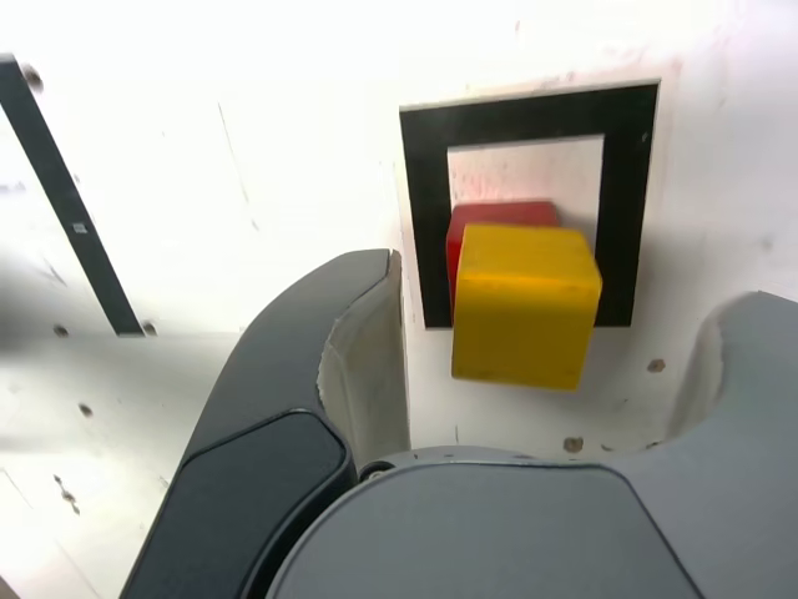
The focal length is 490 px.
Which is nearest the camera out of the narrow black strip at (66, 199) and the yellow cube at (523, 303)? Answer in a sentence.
Out of the narrow black strip at (66, 199) and the yellow cube at (523, 303), closest to the camera is the yellow cube.
